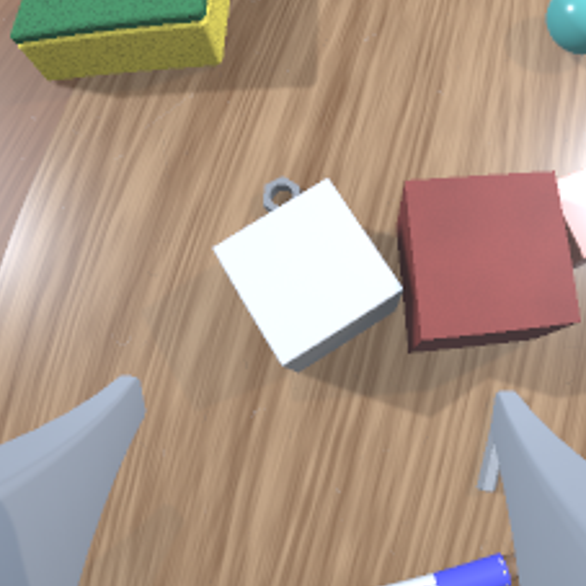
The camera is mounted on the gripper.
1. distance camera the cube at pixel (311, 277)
around 16.4 cm
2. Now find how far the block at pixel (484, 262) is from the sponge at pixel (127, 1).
around 16.2 cm
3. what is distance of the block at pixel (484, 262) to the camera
around 15.3 cm
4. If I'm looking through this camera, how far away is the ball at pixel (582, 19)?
around 18.4 cm
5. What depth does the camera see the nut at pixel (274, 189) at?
around 20.9 cm
